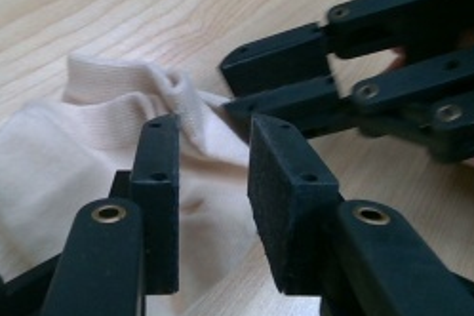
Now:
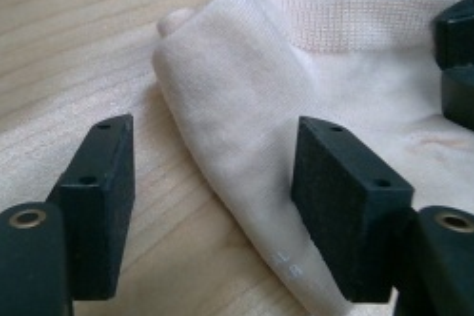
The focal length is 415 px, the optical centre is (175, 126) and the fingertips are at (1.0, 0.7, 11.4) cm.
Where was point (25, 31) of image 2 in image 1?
out of view
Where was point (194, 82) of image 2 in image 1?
[4, 193]
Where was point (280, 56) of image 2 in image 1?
[75, 157]
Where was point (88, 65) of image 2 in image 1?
out of view
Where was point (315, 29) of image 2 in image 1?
[107, 130]
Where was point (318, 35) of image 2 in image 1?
[111, 134]
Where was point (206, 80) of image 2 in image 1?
[14, 189]
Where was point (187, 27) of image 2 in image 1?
out of view
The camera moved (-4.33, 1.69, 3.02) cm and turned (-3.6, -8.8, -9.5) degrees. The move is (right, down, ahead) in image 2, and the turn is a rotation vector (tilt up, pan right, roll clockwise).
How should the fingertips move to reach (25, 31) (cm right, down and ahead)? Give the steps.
Match in image 1: out of view, so can't triangulate
Estimated depth ≈ 12.6 cm
Right of the camera = (x − centre x) × depth ÷ focal length = (25 − 175) × 12.6 ÷ 415 = -4.6 cm
Down from the camera = (y − centre y) × depth ÷ focal length = (31 − 126) × 12.6 ÷ 415 = -2.9 cm
From the fingertips = (right, down, depth) − fingertips = (-4.6, -2.9, 12.6) − (1.0, 0.7, 11.4) = (-5.6, -3.6, 1.2) cm
Between the fingers? no
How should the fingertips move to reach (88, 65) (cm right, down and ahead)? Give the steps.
Match in image 1: out of view, so can't triangulate
Estimated depth ≈ 12.5 cm
Right of the camera = (x − centre x) × depth ÷ focal length = (88 − 175) × 12.5 ÷ 415 = -2.6 cm
Down from the camera = (y − centre y) × depth ÷ focal length = (65 − 126) × 12.5 ÷ 415 = -1.8 cm
From the fingertips = (right, down, depth) − fingertips = (-2.6, -1.8, 12.5) − (1.0, 0.7, 11.4) = (-3.6, -2.5, 1.1) cm
Between the fingers? no
